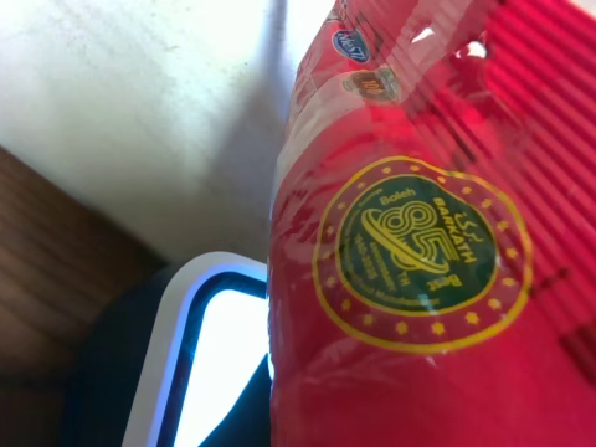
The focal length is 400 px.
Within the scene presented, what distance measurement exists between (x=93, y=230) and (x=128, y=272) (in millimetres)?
28

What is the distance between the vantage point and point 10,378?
164mm

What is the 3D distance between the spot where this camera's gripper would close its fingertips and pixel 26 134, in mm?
193

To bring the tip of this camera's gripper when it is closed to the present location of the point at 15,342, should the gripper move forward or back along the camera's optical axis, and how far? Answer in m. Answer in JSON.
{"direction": "forward", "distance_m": 0.075}

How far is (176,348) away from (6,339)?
0.089m

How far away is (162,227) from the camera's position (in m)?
0.248

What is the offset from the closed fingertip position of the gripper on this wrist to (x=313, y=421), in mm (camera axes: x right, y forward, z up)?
(-4, -36, 6)

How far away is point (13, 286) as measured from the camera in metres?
0.178

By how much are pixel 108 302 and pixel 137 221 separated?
0.168ft

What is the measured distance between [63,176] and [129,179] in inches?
1.28

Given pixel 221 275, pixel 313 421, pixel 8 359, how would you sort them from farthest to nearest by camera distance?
1. pixel 8 359
2. pixel 221 275
3. pixel 313 421

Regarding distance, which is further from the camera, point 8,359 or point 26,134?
point 26,134

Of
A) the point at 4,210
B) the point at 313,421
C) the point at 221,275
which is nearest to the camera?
the point at 313,421

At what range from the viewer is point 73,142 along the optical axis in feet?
0.714

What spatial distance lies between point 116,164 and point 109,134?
1.6 centimetres

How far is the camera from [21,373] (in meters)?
0.168

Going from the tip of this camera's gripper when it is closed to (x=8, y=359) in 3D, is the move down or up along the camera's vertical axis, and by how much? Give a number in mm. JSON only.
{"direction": "down", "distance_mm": 19}

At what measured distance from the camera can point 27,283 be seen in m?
0.183

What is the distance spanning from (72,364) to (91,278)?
0.136 feet

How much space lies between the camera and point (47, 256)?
0.636 feet

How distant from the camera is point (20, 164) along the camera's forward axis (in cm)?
20.1

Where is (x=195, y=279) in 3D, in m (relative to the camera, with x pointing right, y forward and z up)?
(-0.034, 0.136, -0.019)

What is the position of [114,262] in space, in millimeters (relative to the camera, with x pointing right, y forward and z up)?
(-97, 221, -21)

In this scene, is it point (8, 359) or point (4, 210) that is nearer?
point (8, 359)

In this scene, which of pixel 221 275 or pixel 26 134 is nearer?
pixel 221 275

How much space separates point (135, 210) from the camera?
0.238m

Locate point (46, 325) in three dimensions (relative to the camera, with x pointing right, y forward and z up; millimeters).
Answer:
(-109, 182, -45)
